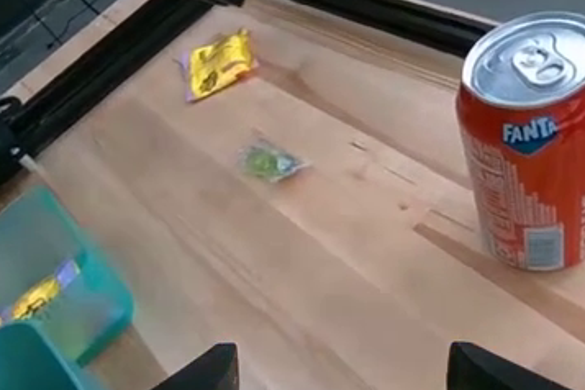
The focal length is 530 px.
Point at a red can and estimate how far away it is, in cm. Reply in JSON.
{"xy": [539, 95], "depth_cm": 20.3}
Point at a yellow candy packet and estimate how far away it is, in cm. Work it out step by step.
Position in the image: (218, 63)
Edge pixels: (187, 78), (249, 52)
Apparent size = sqrt((249 - 187)^2 + (78 - 52)^2) = 67 px
True size ≈ 6.9 cm
Depth = focal length * true size / apparent size = 530 * 6.9 / 67 = 54.6 cm
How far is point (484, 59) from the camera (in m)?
0.226
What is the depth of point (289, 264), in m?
0.365
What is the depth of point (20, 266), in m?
0.436
